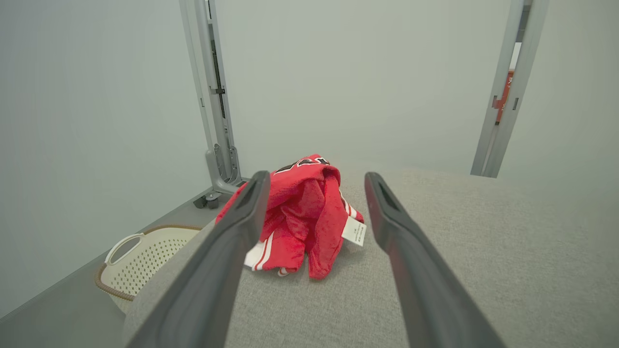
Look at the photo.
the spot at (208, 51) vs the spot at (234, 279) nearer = spot at (234, 279)
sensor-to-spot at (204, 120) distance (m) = 0.985
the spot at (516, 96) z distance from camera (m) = 0.652
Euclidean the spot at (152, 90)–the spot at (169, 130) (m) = 0.143
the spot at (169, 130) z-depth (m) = 0.845
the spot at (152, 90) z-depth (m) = 0.767
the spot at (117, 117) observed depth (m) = 0.684
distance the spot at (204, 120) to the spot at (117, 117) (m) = 0.332
